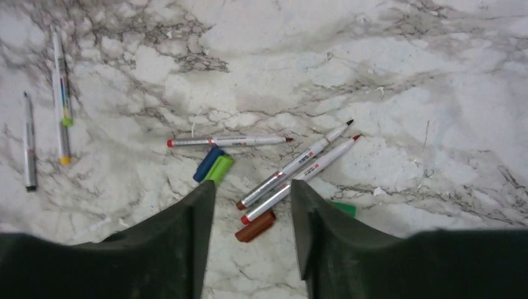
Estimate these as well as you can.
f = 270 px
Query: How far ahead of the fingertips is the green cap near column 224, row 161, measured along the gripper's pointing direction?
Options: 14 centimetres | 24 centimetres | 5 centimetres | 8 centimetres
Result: 8 centimetres
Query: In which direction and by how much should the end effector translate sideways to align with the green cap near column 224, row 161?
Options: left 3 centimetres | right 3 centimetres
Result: left 3 centimetres
